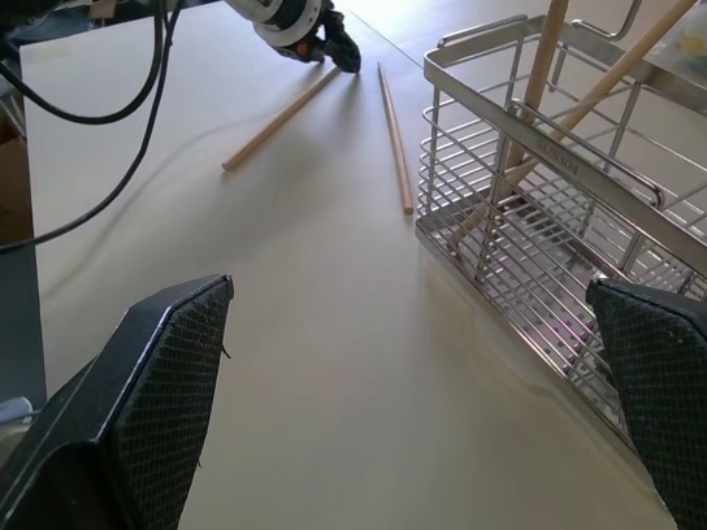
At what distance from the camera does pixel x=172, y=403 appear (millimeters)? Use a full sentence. Measured from the camera, pixel x=172, y=403 is 70mm away.
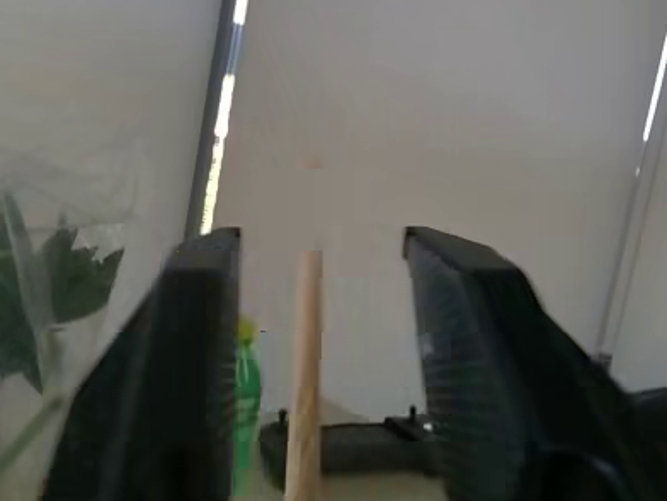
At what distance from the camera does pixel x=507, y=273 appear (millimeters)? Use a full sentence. Measured from the camera, pixel x=507, y=273 is 82mm away.
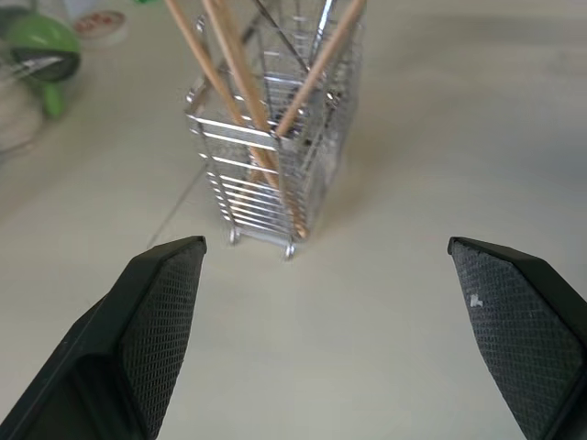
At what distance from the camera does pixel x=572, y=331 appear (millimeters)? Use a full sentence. Measured from the camera, pixel x=572, y=331 is 60mm away.
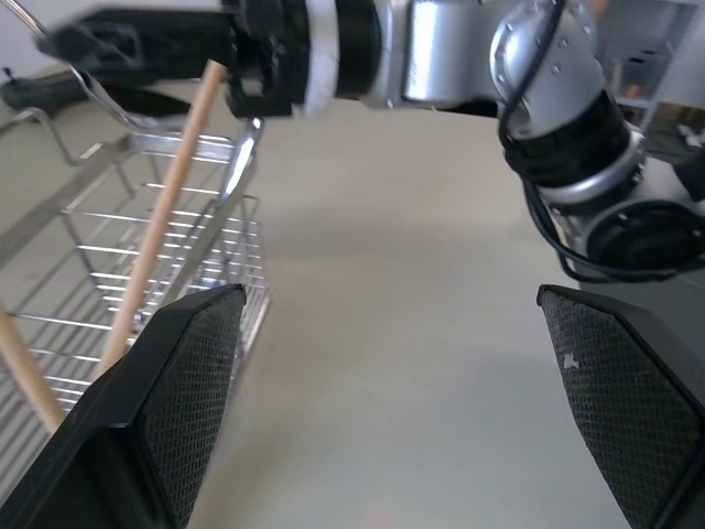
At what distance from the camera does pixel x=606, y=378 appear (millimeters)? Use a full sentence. Measured from the camera, pixel x=606, y=378 is 76mm away.
